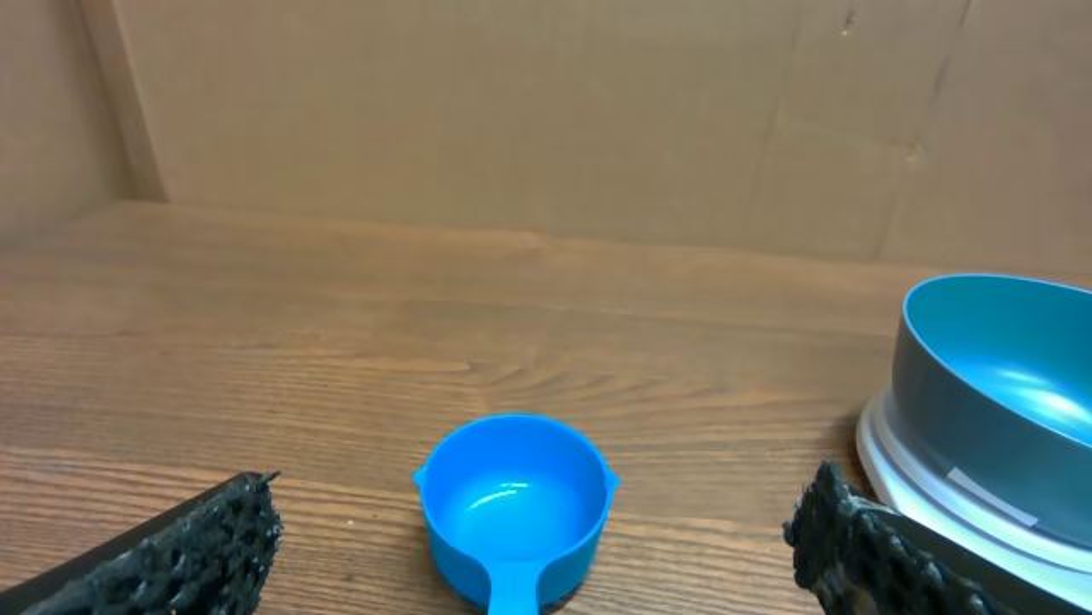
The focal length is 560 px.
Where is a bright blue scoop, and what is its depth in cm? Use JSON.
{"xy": [517, 484], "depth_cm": 29.8}
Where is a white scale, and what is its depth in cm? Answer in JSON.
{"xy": [976, 521], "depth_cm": 26.2}
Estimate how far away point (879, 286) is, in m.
0.54
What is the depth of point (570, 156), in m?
0.58
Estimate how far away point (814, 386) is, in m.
0.40
